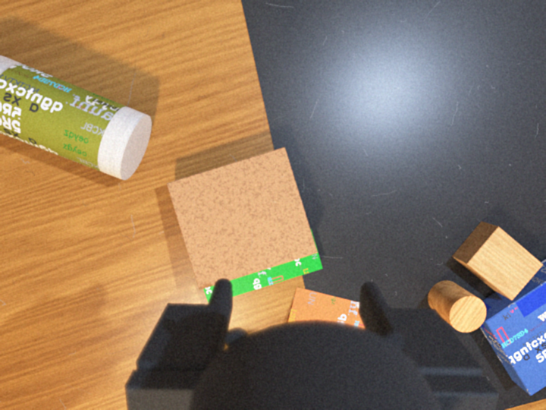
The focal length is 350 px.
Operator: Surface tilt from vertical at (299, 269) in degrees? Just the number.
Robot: 90
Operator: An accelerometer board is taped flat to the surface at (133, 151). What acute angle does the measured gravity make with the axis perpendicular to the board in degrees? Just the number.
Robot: 90
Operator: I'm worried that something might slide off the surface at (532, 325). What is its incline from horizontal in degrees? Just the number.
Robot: 0
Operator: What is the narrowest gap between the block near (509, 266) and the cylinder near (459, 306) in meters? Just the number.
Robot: 0.017
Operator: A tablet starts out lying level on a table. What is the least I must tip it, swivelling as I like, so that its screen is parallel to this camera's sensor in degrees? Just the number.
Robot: 10
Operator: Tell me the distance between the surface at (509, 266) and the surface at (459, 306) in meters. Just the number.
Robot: 0.056
